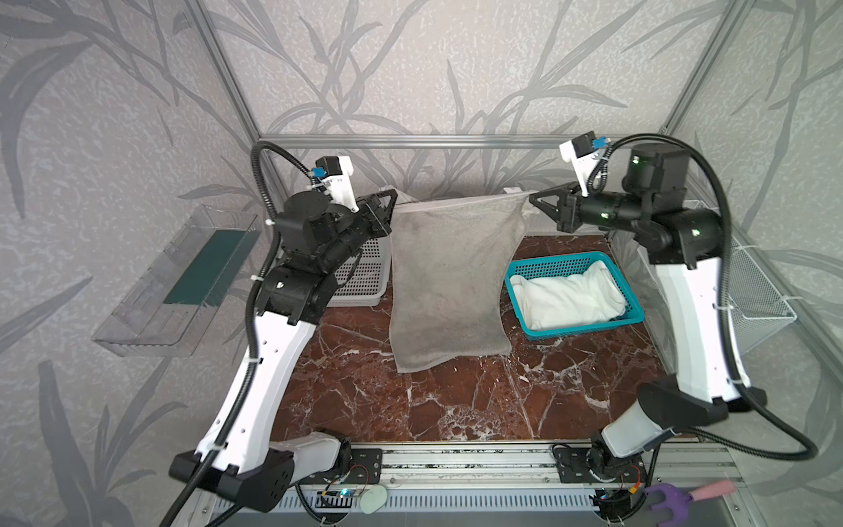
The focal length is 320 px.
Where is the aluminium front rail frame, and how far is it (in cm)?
(427, 485), 74.1 cm
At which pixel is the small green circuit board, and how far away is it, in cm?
(344, 492), 72.6 cm
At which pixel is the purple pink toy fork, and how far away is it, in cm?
(678, 499), 71.2 cm
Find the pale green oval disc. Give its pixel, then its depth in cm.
(373, 500), 70.2 cm
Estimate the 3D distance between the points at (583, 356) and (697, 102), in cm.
75.5
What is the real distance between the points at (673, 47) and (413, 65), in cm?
65.0
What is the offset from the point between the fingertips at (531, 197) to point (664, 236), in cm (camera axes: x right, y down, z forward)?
11.4, 8.8, -19.5
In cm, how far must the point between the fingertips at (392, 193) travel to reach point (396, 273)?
24.9
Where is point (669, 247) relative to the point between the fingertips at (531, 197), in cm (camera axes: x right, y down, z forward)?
12.4, 10.2, -19.1
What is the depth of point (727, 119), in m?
0.780
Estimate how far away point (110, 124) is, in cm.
55.4
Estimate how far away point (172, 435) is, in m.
0.690
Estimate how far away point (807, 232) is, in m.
0.617
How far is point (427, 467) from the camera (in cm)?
77.0
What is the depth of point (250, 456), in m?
0.373
